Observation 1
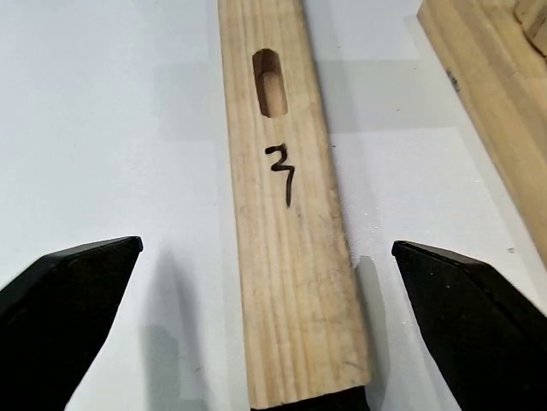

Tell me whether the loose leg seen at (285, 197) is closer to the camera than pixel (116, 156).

yes

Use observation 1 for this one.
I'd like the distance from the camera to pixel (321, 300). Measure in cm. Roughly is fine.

9

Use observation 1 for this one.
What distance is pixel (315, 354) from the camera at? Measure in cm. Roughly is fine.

8

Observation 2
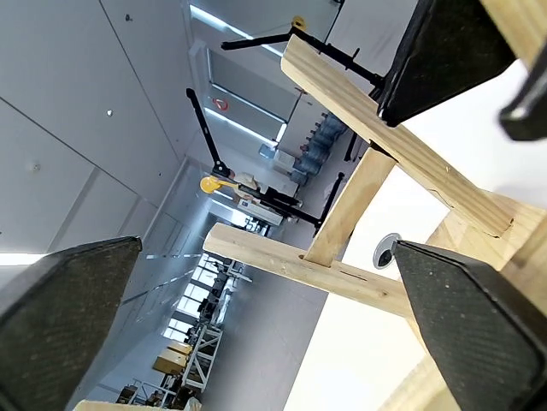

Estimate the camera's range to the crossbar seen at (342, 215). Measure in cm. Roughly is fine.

19

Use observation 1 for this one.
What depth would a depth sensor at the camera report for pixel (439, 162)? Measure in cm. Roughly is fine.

14

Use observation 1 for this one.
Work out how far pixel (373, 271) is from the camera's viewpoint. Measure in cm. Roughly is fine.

12

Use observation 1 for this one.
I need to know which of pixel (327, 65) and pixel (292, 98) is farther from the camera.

pixel (327, 65)

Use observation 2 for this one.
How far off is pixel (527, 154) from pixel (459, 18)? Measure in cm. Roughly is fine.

18

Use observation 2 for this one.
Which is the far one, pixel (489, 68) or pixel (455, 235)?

pixel (455, 235)

